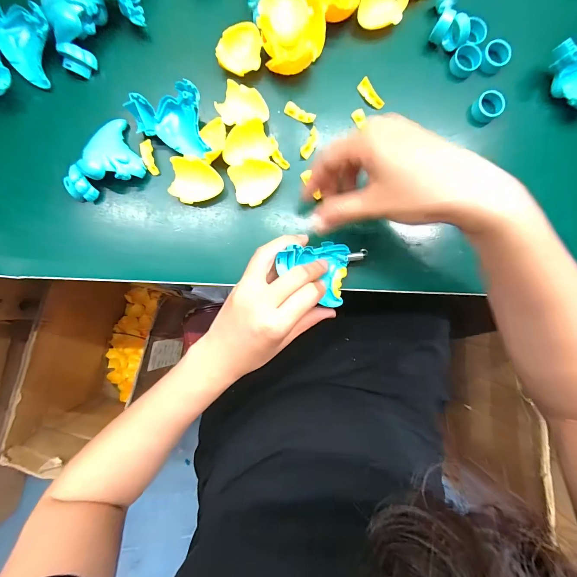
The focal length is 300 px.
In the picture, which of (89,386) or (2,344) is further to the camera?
(89,386)

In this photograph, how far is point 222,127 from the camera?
0.265 metres

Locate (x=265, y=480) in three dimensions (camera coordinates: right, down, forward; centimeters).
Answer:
(-2.3, 19.3, 29.7)

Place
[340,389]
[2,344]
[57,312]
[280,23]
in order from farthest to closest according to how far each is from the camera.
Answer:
[2,344]
[57,312]
[340,389]
[280,23]

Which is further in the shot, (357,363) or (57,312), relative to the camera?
(57,312)

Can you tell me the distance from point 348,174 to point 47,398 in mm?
844

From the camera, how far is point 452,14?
263 mm

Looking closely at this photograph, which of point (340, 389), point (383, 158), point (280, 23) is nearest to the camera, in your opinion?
point (383, 158)

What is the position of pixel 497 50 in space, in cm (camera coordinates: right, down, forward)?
(20.1, -22.9, 28.5)

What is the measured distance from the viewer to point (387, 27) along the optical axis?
0.919 ft

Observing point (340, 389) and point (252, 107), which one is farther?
point (340, 389)

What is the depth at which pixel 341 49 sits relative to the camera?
0.290 metres

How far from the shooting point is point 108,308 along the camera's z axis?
85.3 centimetres

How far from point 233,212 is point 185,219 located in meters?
0.045

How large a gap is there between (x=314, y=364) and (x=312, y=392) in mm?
33

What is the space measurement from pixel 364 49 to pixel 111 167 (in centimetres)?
26.3

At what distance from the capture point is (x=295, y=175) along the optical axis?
0.280m

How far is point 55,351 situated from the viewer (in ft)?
2.215

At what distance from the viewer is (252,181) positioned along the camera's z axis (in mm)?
268

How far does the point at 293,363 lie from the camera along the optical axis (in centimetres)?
36.8

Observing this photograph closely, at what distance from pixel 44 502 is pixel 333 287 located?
1.069ft

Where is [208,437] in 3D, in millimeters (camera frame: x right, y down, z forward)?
(-105, 197, 389)

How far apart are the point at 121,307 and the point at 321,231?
2.857 ft
